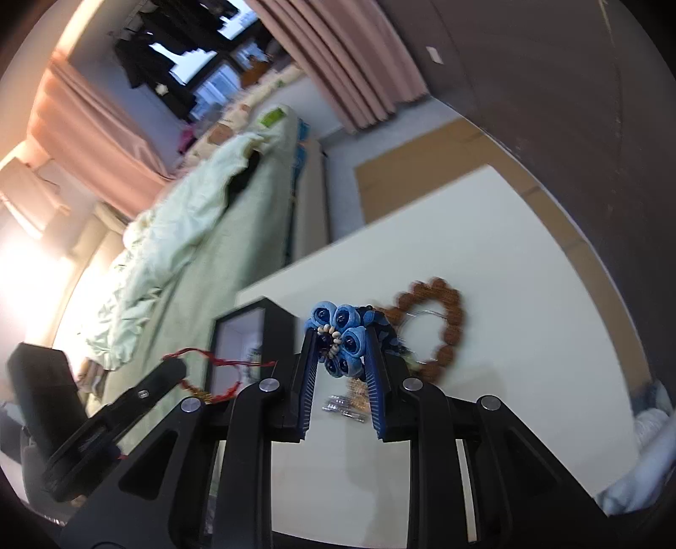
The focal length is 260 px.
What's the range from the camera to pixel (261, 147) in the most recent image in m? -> 0.872 m.
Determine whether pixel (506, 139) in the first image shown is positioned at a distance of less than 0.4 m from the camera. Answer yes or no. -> No.
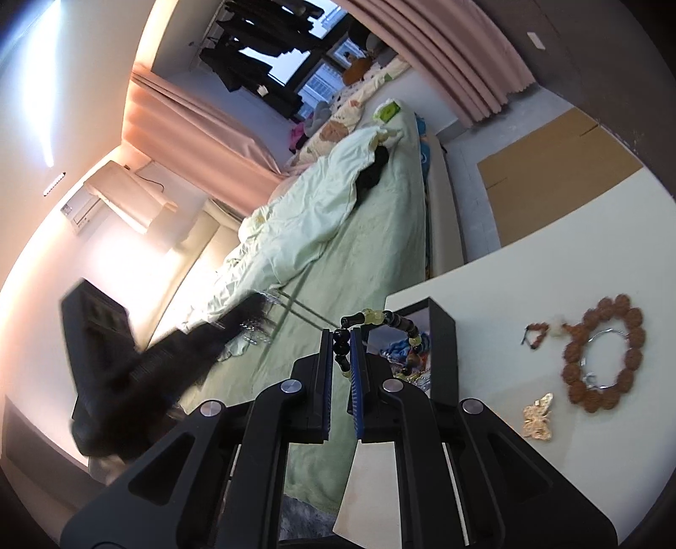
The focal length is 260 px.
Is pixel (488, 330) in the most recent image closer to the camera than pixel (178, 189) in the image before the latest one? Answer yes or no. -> Yes.
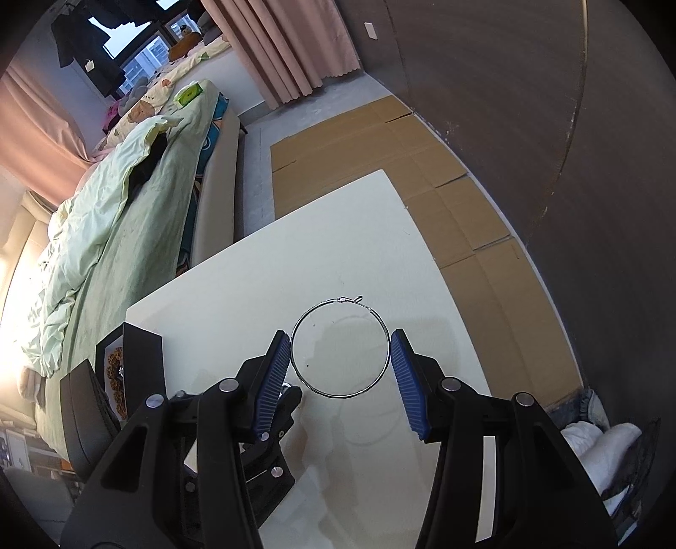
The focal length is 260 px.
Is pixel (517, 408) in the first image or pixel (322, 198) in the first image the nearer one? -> Pixel (517, 408) in the first image.
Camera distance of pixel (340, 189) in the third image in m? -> 0.256 m.
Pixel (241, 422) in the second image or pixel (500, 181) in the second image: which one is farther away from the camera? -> Pixel (500, 181) in the second image.
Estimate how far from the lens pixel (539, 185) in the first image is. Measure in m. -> 0.664 m.
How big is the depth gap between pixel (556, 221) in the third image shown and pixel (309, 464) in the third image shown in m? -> 0.244 m.
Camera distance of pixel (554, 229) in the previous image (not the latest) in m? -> 0.222 m.
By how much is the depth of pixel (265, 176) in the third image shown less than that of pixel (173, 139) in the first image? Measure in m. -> 0.845 m.
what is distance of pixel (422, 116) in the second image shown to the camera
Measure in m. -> 1.411 m.
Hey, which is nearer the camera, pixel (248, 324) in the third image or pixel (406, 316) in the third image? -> Pixel (406, 316) in the third image.
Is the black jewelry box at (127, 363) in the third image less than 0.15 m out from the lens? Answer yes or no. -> No.
